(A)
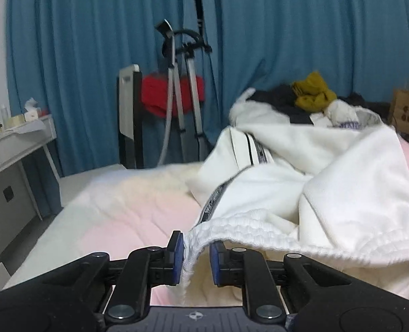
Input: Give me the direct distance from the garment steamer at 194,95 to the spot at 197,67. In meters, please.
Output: 0.29
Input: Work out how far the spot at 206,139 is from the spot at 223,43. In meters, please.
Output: 0.61
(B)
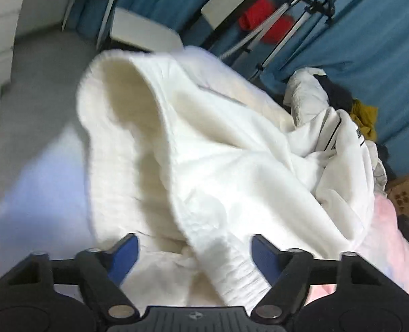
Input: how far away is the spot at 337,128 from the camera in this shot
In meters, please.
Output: 0.50
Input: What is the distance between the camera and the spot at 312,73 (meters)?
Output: 1.39
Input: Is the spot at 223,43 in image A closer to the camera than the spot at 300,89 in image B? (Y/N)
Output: N
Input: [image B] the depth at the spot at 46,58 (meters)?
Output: 1.22
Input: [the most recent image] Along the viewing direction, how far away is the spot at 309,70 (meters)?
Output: 1.40
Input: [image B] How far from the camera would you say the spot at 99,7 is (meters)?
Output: 1.39
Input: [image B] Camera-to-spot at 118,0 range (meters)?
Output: 1.37
